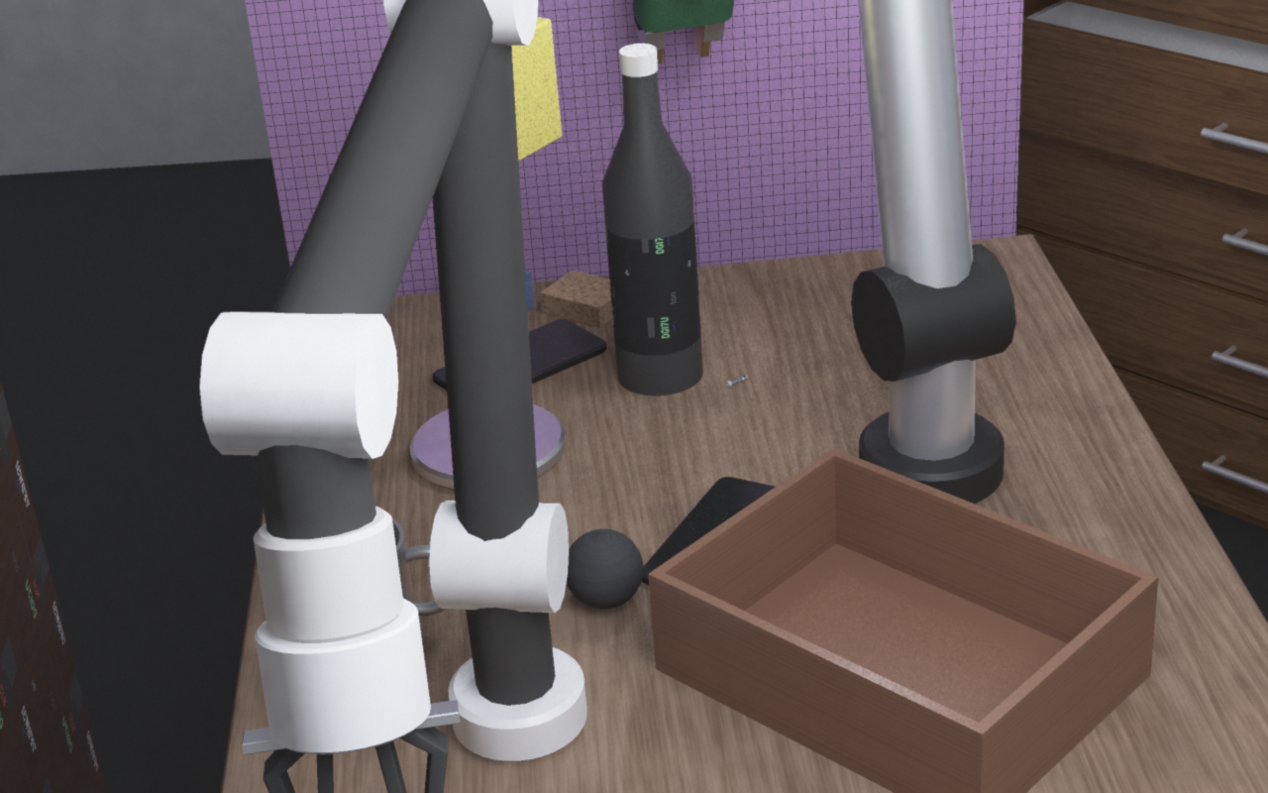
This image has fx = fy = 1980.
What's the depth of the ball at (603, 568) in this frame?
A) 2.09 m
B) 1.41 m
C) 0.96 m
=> B
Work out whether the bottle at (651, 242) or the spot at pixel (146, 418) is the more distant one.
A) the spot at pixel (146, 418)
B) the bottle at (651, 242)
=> A
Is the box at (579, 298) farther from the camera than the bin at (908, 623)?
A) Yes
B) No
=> A
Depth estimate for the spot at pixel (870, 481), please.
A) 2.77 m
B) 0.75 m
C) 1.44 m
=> C
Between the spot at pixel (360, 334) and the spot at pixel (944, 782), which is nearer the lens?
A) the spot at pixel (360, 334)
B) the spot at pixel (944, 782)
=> A
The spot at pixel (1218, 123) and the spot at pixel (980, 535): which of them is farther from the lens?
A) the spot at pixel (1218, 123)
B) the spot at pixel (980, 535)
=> A
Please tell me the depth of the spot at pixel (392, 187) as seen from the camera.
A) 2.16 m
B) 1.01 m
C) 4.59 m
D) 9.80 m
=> B
